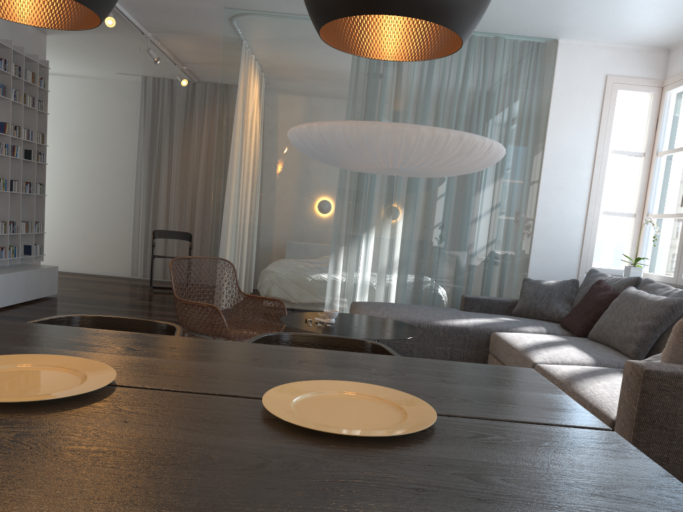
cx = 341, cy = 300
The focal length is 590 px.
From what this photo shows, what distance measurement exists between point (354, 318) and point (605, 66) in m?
3.31

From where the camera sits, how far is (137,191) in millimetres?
8137

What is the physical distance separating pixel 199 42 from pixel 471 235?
3.49 metres

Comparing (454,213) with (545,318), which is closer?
(545,318)

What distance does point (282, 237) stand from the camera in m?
5.26

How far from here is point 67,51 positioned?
6991mm

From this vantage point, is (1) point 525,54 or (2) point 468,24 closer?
(2) point 468,24

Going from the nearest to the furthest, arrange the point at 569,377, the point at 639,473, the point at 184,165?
the point at 639,473 < the point at 569,377 < the point at 184,165

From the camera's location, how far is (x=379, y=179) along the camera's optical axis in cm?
519

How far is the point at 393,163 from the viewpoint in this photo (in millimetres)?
3660

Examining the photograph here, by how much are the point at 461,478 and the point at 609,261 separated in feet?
107

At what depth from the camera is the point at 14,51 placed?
5.47 meters

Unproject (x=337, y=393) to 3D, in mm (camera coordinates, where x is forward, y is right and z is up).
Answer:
(1320, -8, -209)

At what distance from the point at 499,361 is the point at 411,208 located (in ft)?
6.02

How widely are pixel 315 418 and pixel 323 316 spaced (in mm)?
2370

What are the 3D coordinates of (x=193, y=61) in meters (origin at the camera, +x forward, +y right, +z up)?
(6.91, -1.74, 2.81)

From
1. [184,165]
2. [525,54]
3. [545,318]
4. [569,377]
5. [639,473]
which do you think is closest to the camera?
[639,473]

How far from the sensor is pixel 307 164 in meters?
5.18

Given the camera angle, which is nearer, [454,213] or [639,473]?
[639,473]

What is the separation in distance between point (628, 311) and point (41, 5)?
11.5ft

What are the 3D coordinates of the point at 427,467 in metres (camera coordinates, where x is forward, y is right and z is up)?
(0.96, 0.14, -0.27)

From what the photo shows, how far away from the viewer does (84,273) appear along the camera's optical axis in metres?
8.61

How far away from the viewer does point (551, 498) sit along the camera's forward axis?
89cm
